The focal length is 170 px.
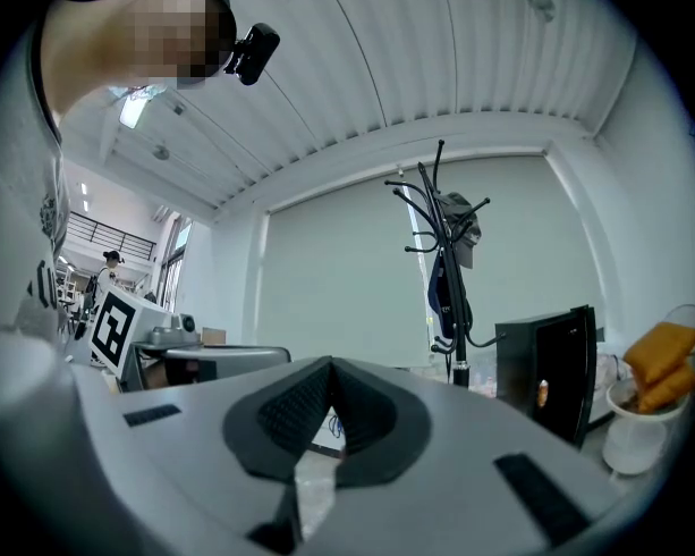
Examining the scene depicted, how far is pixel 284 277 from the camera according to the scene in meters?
1.797

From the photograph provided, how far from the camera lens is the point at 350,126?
140.3 cm

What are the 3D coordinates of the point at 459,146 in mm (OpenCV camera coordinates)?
(1125, -1287, 1289)

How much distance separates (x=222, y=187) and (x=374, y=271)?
7.980 ft

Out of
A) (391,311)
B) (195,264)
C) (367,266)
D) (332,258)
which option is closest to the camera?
(391,311)

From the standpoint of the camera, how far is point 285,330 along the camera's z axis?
5.369 ft

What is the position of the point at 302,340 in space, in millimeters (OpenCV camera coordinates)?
(-428, 602, 1545)

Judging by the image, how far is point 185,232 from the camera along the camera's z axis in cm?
310.9

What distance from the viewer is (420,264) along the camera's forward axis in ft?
4.376

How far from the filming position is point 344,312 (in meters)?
1.472

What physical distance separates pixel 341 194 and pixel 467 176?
130.7 centimetres

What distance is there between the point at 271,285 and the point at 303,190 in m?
1.194

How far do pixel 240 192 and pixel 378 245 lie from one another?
7.116 ft

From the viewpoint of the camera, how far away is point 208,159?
143.1 centimetres

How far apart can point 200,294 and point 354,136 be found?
2.953 m

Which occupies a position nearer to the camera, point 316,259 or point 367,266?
point 367,266

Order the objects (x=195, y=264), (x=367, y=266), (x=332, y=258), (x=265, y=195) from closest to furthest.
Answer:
(x=367, y=266) < (x=332, y=258) < (x=265, y=195) < (x=195, y=264)

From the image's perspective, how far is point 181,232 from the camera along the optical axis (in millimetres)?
3169

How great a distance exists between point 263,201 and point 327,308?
1.675 m

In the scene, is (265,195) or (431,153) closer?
(431,153)

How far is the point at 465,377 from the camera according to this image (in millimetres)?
409

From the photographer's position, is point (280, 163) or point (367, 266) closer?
point (367, 266)

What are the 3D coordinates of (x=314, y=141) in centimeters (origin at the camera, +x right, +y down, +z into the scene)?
(-33.6, -146.5, 152.6)
